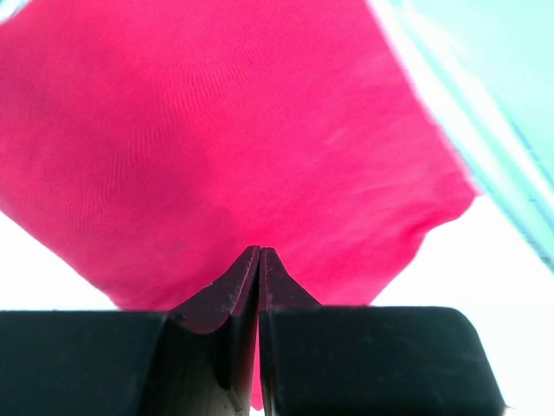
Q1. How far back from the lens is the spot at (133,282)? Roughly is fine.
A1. roughly 19 centimetres

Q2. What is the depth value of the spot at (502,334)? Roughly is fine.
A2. roughly 33 centimetres

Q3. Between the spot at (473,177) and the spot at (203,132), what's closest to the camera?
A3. the spot at (203,132)

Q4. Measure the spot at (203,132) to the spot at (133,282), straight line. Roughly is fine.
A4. roughly 9 centimetres

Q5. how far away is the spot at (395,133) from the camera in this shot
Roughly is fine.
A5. roughly 24 centimetres

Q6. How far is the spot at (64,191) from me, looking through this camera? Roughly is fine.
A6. roughly 17 centimetres

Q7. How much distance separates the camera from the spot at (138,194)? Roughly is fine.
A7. roughly 18 centimetres

